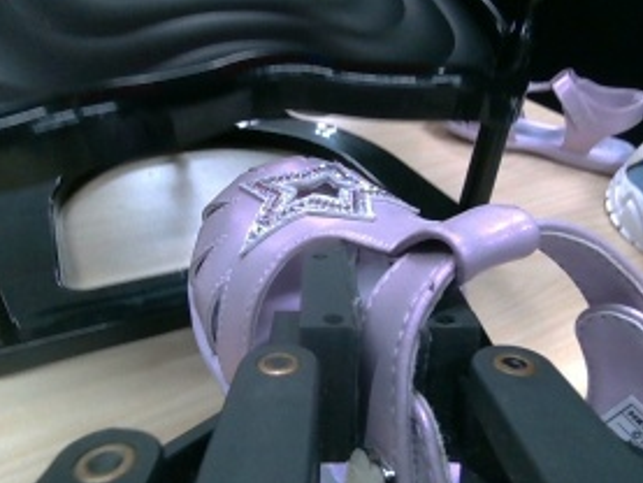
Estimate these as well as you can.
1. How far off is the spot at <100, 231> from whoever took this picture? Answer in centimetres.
The depth is 28.7 centimetres.
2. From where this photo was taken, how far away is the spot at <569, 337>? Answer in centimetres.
Around 24.6 centimetres.
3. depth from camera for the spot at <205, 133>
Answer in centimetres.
18.3 centimetres.
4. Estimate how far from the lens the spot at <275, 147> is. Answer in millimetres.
390 millimetres.
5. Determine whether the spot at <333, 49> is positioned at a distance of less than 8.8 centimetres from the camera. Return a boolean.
false
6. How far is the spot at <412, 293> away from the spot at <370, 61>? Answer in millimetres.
I get 152 millimetres.
